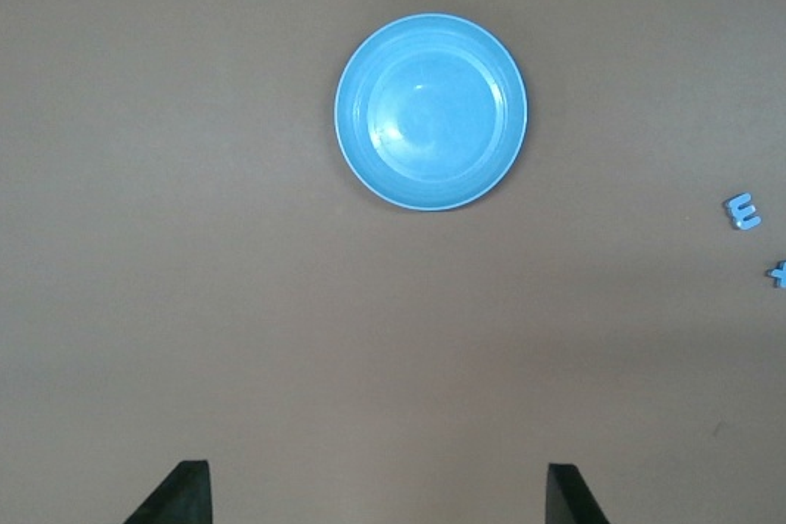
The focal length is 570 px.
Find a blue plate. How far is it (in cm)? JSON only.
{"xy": [430, 108], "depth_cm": 61.1}
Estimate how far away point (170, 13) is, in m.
0.611
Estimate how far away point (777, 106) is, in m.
0.600
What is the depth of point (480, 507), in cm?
68.1
